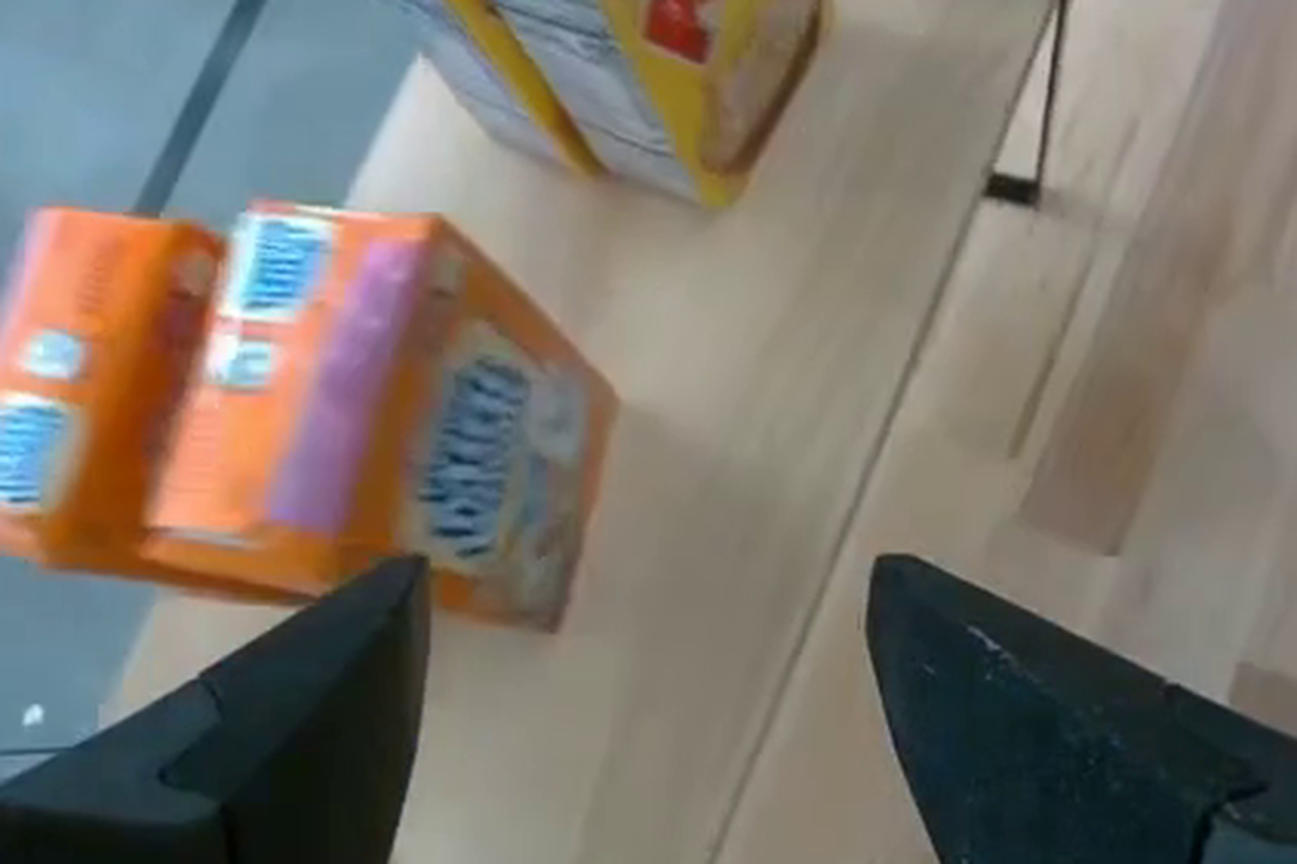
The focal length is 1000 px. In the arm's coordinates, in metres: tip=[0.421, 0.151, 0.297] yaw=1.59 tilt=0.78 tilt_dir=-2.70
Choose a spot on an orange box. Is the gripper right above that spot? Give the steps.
Orange box: pixel (50, 453)
Going straight down, the gripper lands at: (910, 736)
Error right in the image ≈ -0.129 m
Error up in the image ≈ 0.041 m
Image right, in the arm's axes = (cos(yaw), sin(yaw)) = (cos(1.59), sin(1.59)) = (-0.019, 1.000)
Image up, in the arm's axes = (-sin(yaw), cos(yaw)) = (-1.000, -0.019)
Move = error right · image right + error up · image up = -0.129 · (-0.019, 1.000) + 0.041 · (-1.000, -0.019) = (-0.039, -0.130) m
Target = tip + move = (0.421, 0.151) + (-0.039, -0.130) = (0.382, 0.021) m
Distance to move = √((-0.039)² + (-0.130)²) = 0.136 m
Lined up (within 0.02 m)? 0.136 ≥ 0.02, so no
